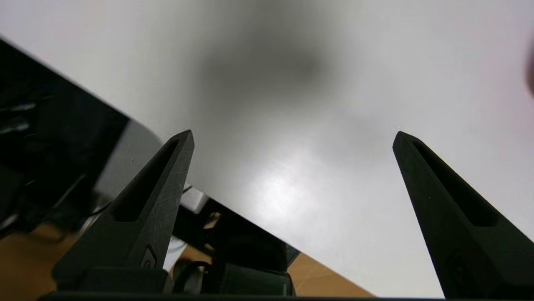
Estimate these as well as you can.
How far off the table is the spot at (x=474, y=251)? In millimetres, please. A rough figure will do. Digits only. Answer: 186
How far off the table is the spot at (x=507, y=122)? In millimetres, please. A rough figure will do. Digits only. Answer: 0
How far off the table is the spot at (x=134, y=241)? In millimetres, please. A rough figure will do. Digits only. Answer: 184
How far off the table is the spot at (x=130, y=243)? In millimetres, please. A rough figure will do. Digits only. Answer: 185
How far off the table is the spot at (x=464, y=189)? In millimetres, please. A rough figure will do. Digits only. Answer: 167
